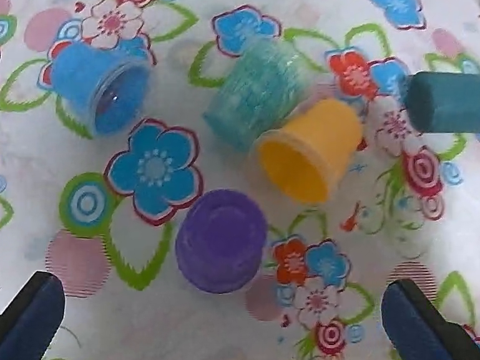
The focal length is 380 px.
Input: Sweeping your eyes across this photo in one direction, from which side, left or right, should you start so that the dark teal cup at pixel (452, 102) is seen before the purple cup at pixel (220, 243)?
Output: right
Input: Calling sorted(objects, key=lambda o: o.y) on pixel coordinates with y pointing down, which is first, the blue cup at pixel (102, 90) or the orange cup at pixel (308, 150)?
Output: the blue cup
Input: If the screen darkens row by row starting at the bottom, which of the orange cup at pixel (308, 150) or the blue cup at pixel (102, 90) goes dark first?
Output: the orange cup
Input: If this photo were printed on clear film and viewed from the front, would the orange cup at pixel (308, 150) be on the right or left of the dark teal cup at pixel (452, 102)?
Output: left
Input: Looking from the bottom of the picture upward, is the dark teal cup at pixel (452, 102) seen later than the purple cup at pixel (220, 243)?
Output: yes
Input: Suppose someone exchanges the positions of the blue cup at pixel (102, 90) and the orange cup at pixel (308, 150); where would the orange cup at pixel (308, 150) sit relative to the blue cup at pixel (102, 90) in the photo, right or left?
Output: left
